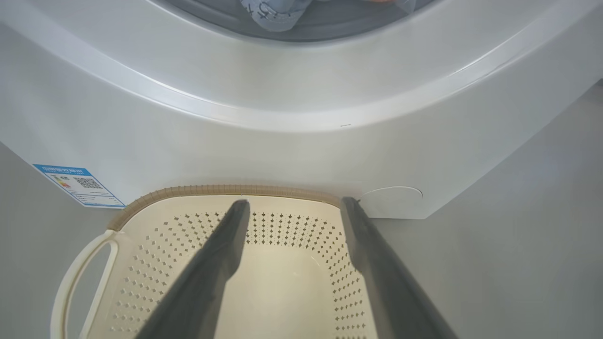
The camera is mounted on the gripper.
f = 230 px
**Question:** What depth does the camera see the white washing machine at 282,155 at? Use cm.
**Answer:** roughly 27 cm

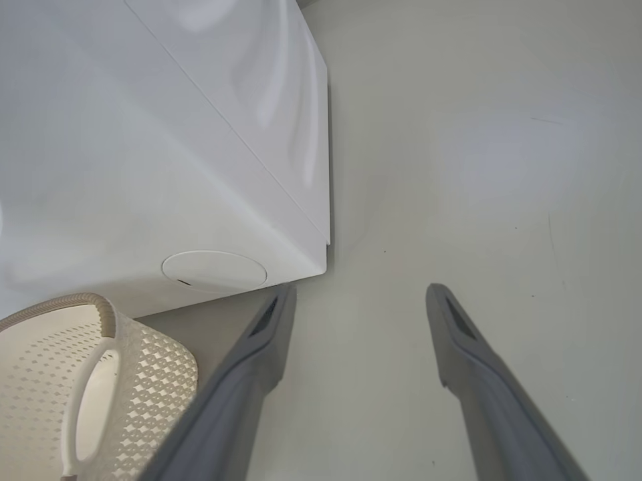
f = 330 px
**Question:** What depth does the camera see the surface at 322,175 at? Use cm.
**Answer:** roughly 42 cm

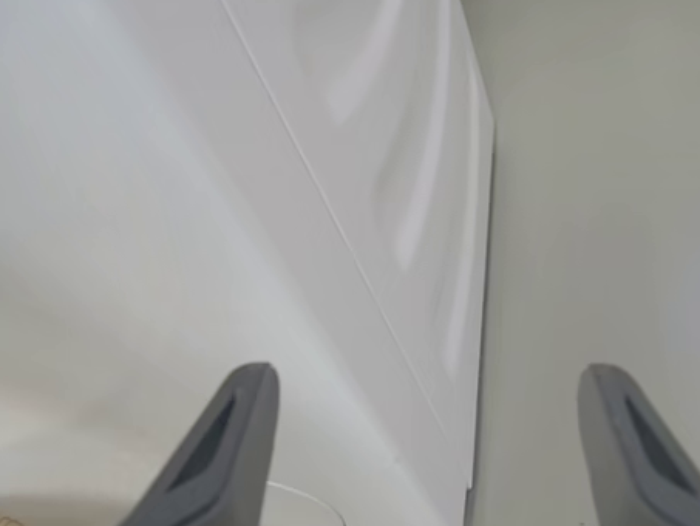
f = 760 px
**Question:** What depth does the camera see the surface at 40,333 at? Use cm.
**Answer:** roughly 31 cm

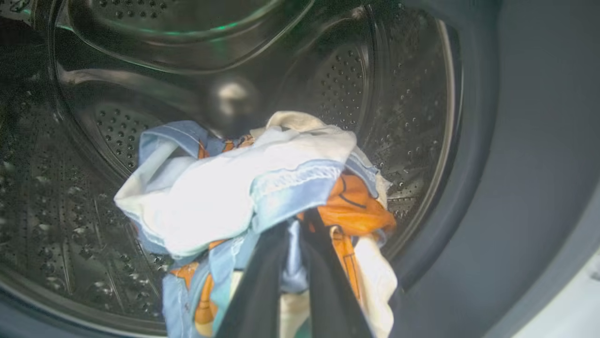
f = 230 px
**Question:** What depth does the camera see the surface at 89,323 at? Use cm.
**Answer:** roughly 15 cm

